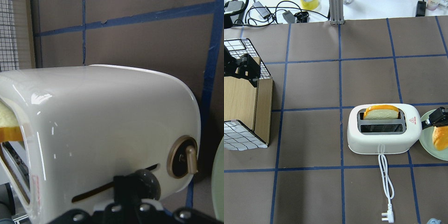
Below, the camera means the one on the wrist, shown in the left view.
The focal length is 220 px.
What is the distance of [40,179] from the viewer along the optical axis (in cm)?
14.0

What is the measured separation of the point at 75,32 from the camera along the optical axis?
0.407 m

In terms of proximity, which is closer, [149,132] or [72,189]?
[72,189]

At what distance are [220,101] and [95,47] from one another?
225mm

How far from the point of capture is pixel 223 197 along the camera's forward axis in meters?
0.189

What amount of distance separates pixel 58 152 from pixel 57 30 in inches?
15.94

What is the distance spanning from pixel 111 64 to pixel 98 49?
42 millimetres

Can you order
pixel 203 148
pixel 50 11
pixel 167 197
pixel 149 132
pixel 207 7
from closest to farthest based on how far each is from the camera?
1. pixel 149 132
2. pixel 207 7
3. pixel 203 148
4. pixel 167 197
5. pixel 50 11

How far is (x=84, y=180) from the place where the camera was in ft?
0.479

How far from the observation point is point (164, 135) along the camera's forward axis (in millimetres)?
180

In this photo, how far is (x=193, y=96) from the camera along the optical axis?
0.674ft

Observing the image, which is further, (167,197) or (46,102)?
(167,197)

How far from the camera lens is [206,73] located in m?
0.207

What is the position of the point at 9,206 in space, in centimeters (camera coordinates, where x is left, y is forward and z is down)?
(33.4, 70.4, 31.0)

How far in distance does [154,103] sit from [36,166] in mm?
102

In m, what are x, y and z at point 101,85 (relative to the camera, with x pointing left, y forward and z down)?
(0.009, 0.169, -0.020)

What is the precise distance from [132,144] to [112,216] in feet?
0.214

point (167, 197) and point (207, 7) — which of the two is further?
point (167, 197)

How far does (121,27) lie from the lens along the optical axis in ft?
0.975

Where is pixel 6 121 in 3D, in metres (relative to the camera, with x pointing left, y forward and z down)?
(0.089, 0.181, 0.008)

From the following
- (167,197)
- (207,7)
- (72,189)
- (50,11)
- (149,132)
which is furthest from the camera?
(50,11)

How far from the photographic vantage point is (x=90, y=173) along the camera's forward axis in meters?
0.147

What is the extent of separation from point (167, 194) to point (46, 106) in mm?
138
